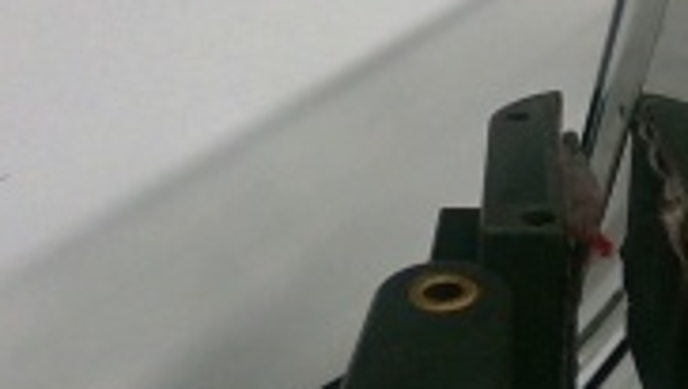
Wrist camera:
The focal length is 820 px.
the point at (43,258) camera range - 0.18 metres.
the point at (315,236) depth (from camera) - 0.19 metres.
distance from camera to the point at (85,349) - 0.17 metres.
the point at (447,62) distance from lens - 0.23 metres.
